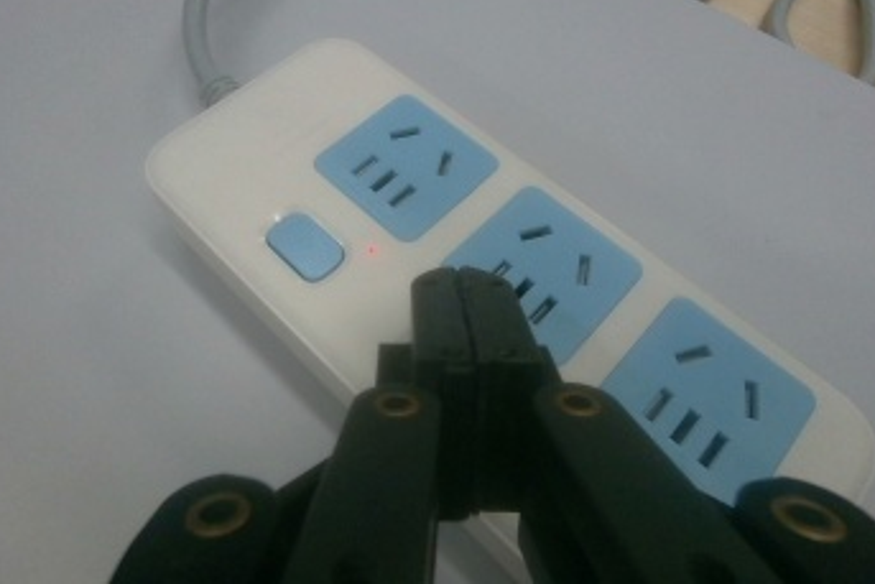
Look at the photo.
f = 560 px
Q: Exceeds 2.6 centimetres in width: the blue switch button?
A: No
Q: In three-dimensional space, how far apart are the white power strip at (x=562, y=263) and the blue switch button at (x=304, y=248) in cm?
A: 5.8 centimetres
